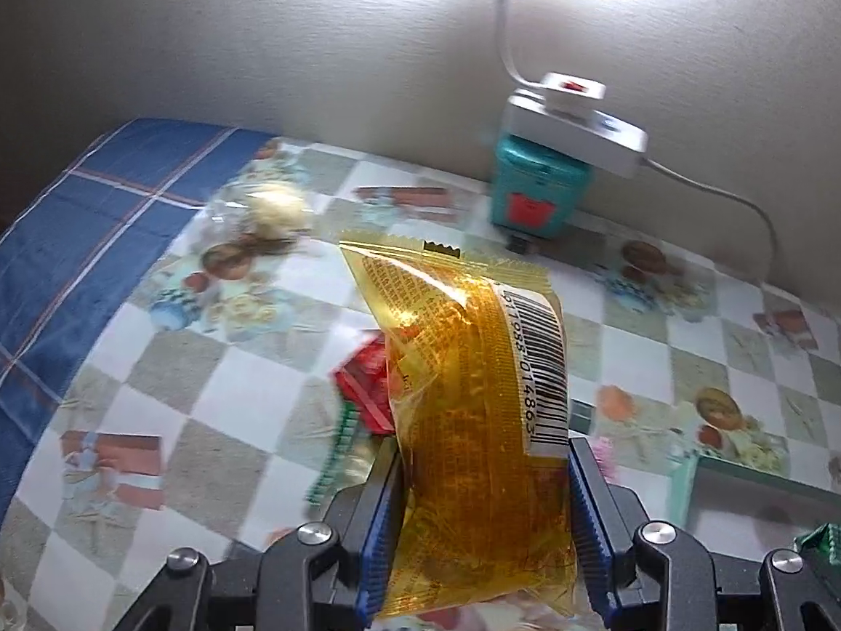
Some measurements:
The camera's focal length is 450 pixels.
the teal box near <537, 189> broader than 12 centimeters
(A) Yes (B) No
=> B
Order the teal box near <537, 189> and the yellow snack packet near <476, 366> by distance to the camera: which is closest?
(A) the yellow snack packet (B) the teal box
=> A
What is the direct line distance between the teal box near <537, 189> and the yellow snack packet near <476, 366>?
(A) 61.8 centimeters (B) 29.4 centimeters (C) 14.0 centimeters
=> B
